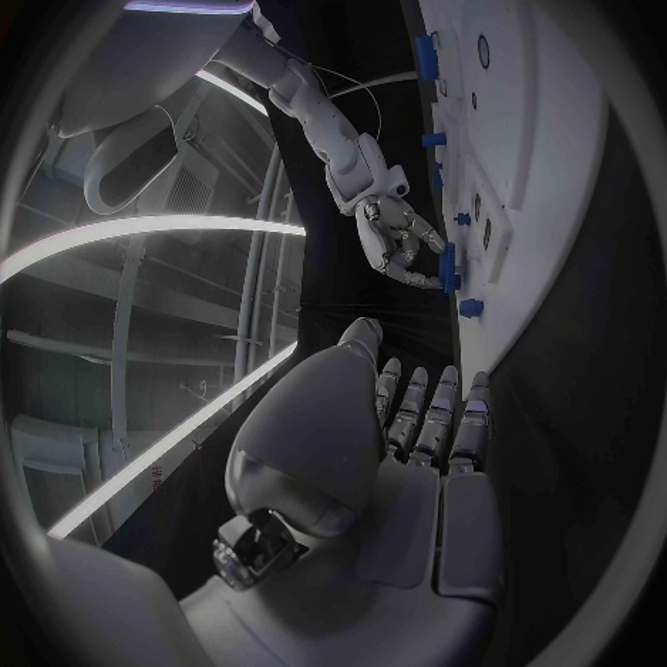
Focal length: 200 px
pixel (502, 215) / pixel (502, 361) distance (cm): 8.1
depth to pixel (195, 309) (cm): 179.2
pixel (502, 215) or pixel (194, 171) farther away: pixel (194, 171)
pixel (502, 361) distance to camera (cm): 10.9
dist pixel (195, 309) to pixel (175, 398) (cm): 98.2
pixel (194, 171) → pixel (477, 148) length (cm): 319.3
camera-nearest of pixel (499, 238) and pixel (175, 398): pixel (499, 238)
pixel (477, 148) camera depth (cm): 10.5
